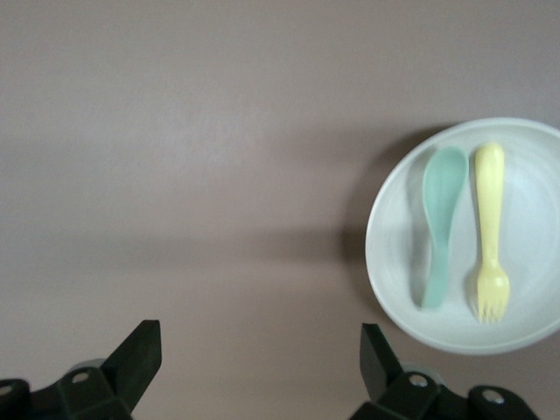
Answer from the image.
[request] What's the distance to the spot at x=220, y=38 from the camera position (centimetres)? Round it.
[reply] 28 centimetres
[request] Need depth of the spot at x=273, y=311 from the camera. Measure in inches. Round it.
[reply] 13 inches
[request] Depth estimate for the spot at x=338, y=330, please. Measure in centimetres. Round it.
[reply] 33 centimetres
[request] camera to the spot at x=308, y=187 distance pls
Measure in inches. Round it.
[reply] 12 inches
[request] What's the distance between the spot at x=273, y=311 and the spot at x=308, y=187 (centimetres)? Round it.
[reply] 12 centimetres
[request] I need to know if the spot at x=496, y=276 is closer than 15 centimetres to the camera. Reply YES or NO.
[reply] NO
